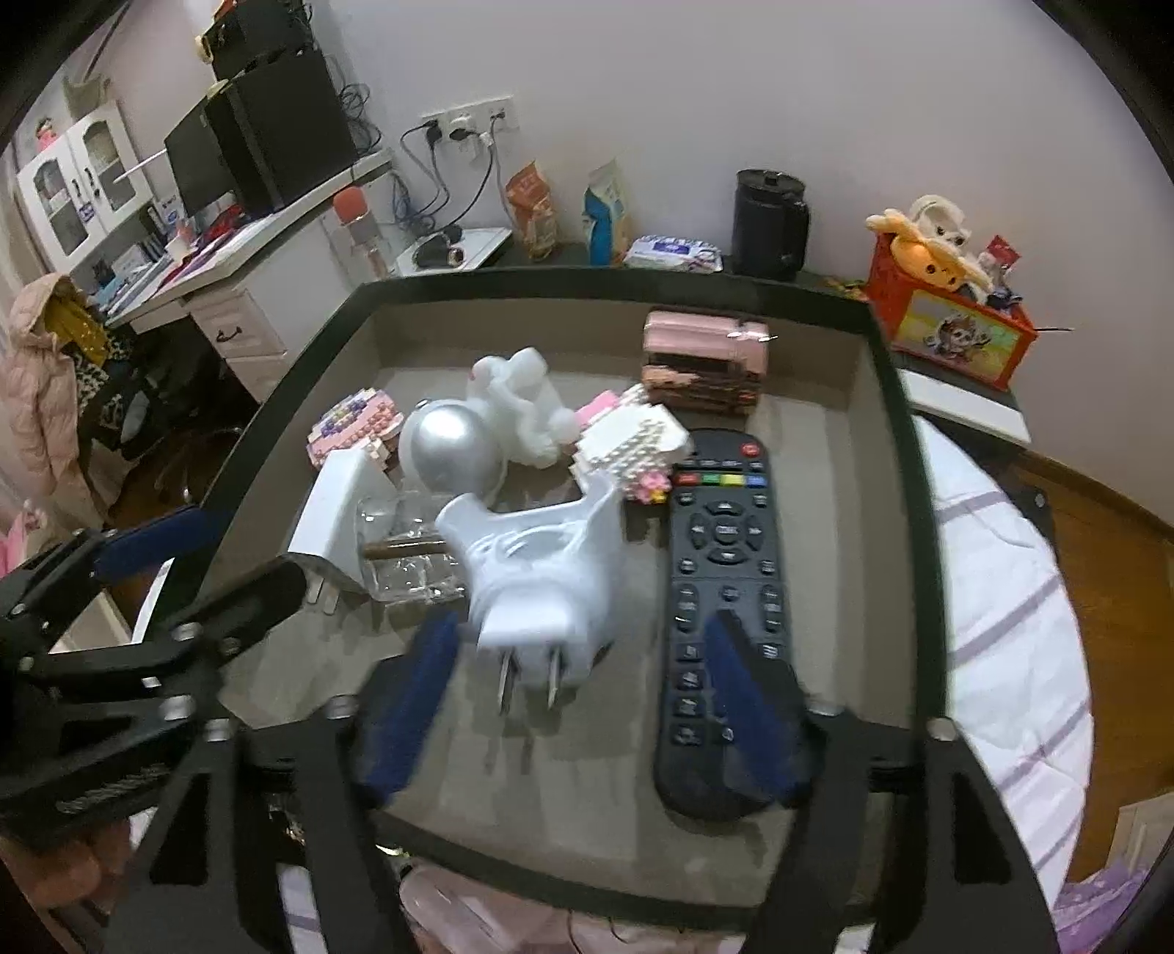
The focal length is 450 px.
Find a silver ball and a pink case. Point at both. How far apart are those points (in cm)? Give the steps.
Silver ball: at (452, 448), depth ≈ 16.5 cm
Pink case: at (705, 353), depth ≈ 17.4 cm
Offset across the image ≈ 10.8 cm
Depth offset = 17.4 - 16.5 = 0.9 cm
Distance = √(offset across the image² + depth offset²) = √(10.8² + 0.9²) = 10.8 cm
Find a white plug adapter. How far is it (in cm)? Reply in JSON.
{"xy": [540, 566], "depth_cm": 12.3}
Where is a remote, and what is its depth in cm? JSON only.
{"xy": [723, 588], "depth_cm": 14.5}
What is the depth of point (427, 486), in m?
0.165
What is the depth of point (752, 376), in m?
0.174
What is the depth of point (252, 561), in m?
0.180
